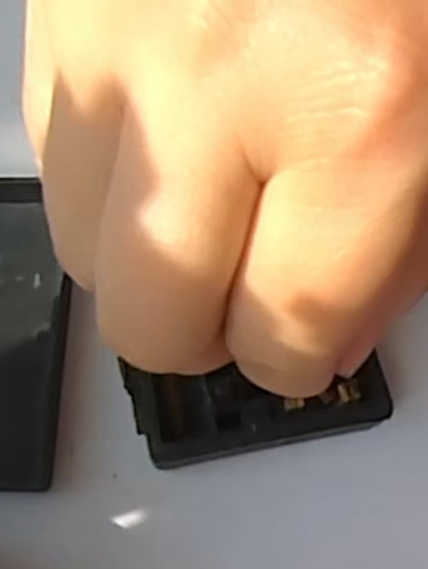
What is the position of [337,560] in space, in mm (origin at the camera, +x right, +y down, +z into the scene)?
(28, 62, 158)

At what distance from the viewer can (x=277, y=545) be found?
0.526ft

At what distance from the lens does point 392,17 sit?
0.086m

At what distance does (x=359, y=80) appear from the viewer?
0.087 meters

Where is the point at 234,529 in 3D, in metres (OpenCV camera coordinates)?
(0.005, 0.056, 0.162)

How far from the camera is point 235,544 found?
0.526ft

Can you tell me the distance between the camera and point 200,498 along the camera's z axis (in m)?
0.165

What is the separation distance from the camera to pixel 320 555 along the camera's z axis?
0.159 metres

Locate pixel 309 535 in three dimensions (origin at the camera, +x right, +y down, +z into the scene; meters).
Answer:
(0.022, 0.057, 0.161)

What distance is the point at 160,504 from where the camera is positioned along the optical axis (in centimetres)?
16.4

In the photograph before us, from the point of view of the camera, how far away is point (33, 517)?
0.533 ft

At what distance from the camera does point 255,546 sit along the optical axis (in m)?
0.160
